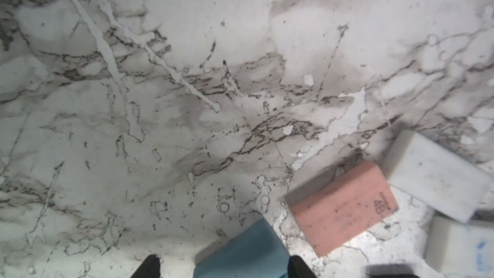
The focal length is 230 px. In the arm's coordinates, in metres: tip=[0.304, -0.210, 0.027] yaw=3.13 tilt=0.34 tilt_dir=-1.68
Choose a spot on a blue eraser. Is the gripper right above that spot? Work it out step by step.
Blue eraser: pixel (239, 268)
Going straight down, the gripper lands at: (218, 243)
Offset right in the picture ~ 0.009 m
Offset up in the picture ~ -0.008 m
Picture right, in the arm's axes = (cos(yaw), sin(yaw)) = (cos(3.13), sin(3.13)) = (-1.000, 0.012)
Picture up, in the arm's axes = (-sin(yaw), cos(yaw)) = (-0.012, -1.000)
Move = offset right * picture right + offset up * picture up = 0.009 * (-1.000, 0.012) + (-0.008) * (-0.012, -1.000) = (-0.009, 0.008) m
New position = tip + move = (0.304, -0.210) + (-0.009, 0.008) = (0.295, -0.202) m
Length of the move = sqrt((-0.009)**2 + 0.008**2) = 0.012 m
Lined up (within 0.02 m)? 0.012 < 0.02, so yes
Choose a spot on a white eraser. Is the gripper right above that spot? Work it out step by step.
White eraser: pixel (436, 173)
Going straight down, the gripper lands at: (218, 243)
Offset right in the picture ~ 0.097 m
Offset up in the picture ~ 0.034 m
Picture right, in the arm's axes = (cos(yaw), sin(yaw)) = (cos(3.13), sin(3.13)) = (-1.000, 0.012)
Picture up, in the arm's axes = (-sin(yaw), cos(yaw)) = (-0.012, -1.000)
Move = offset right * picture right + offset up * picture up = 0.097 * (-1.000, 0.012) + 0.034 * (-0.012, -1.000) = (-0.097, -0.033) m
New position = tip + move = (0.304, -0.210) + (-0.097, -0.033) = (0.207, -0.243) m
Length of the move = sqrt((-0.097)**2 + (-0.033)**2) = 0.102 m
Lined up (within 0.02 m)? 0.102 >= 0.02, so no
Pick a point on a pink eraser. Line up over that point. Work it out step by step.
Pink eraser: pixel (342, 205)
Going straight down, the gripper lands at: (218, 243)
Offset right in the picture ~ 0.055 m
Offset up in the picture ~ 0.021 m
Picture right, in the arm's axes = (cos(yaw), sin(yaw)) = (cos(3.13), sin(3.13)) = (-1.000, 0.012)
Picture up, in the arm's axes = (-sin(yaw), cos(yaw)) = (-0.012, -1.000)
Move = offset right * picture right + offset up * picture up = 0.055 * (-1.000, 0.012) + 0.021 * (-0.012, -1.000) = (-0.055, -0.020) m
New position = tip + move = (0.304, -0.210) + (-0.055, -0.020) = (0.249, -0.230) m
Length of the move = sqrt((-0.055)**2 + (-0.020)**2) = 0.059 m
Lined up to begin with (within 0.02 m)? 0.059 >= 0.02, so no
